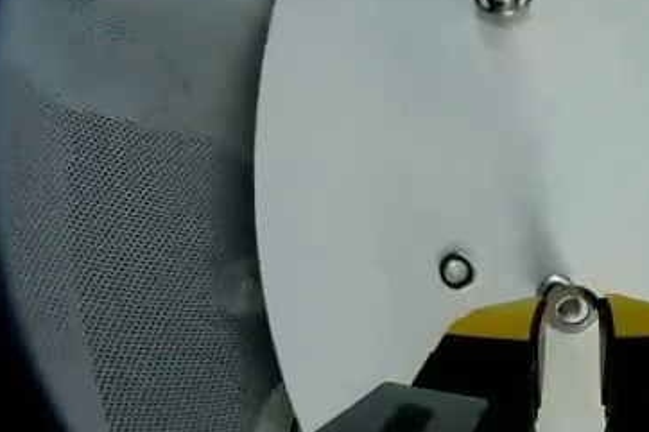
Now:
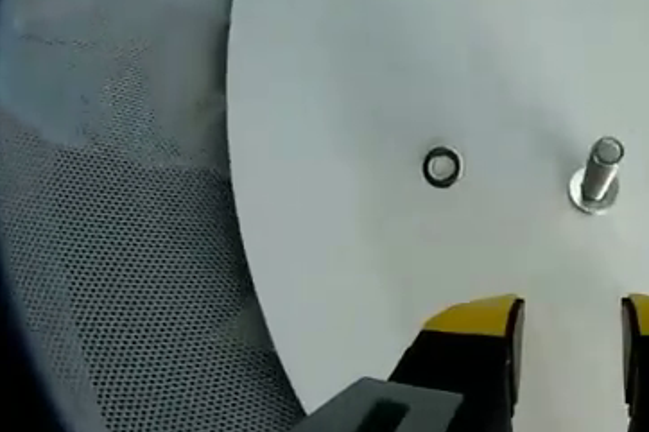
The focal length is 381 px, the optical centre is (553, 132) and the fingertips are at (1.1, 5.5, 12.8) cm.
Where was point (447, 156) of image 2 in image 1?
[462, 262]
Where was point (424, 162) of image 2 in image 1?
[440, 264]
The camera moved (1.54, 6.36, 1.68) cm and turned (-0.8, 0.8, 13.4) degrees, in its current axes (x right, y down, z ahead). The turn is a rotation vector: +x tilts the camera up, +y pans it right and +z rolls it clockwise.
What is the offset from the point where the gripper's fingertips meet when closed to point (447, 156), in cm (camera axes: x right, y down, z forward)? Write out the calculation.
Same point in image 1: (462, 262)
Lens distortion: too large to triangulate
Depth ≈ 16.9 cm
Right of the camera = (x − centre x) × depth ÷ focal length = (447 − 553) × 16.9 ÷ 381 = -4.7 cm
Down from the camera = (y − centre y) × depth ÷ focal length = (156 − 132) × 16.9 ÷ 381 = 1.1 cm
Offset = (right, down, depth) − fingertips = (-4.7, 1.1, 16.9) − (1.1, 5.5, 12.8) = (-5.8, -4.4, 4.1) cm
Between the fingers? no
